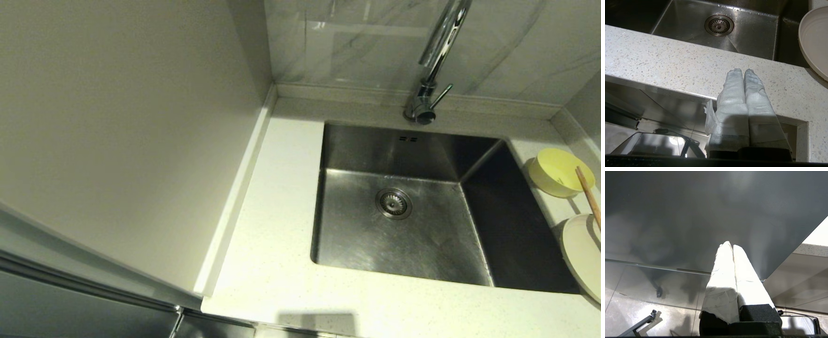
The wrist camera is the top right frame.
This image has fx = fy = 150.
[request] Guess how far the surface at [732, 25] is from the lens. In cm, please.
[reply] 59.7 cm
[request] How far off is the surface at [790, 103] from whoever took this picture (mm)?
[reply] 223 mm
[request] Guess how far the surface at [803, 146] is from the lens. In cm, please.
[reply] 20.5 cm
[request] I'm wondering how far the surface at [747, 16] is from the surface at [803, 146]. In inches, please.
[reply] 21.9 in
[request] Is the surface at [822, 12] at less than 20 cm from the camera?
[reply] no
